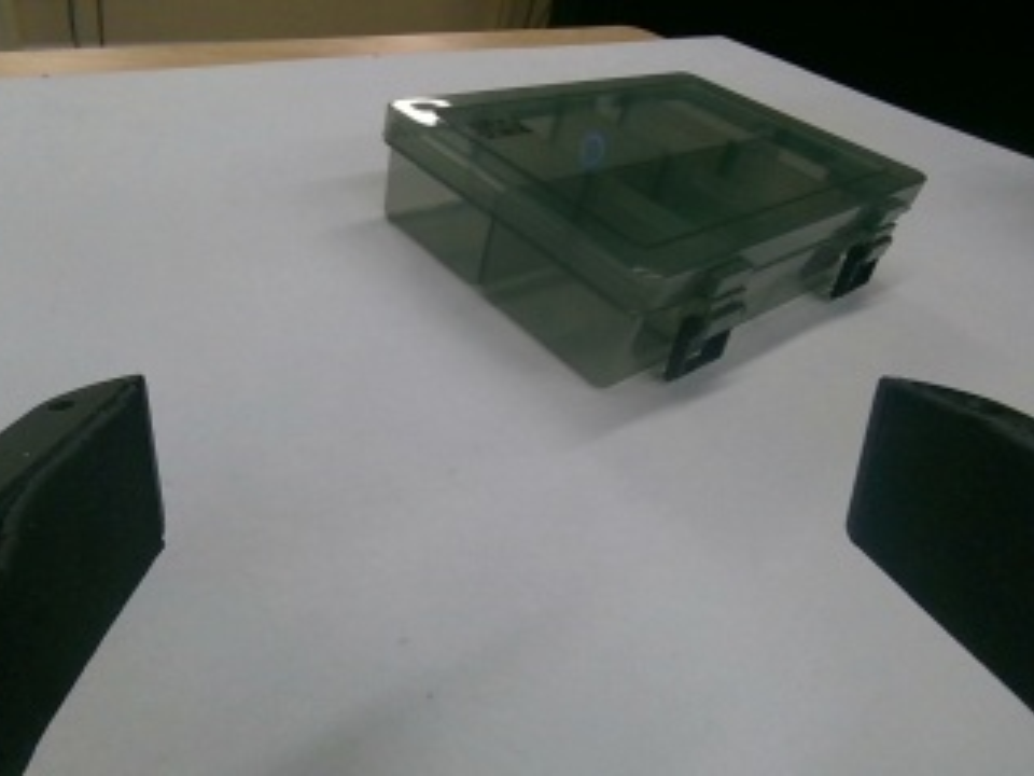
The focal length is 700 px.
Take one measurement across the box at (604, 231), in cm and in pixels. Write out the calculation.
Actual size ≈ 19.8 cm
Endpoints: (428, 248), (908, 203)
Apparent size = √((908 − 428)² + (248 − 203)²) = 482 px
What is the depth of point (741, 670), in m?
0.161
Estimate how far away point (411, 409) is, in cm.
20.9
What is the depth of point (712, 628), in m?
0.168
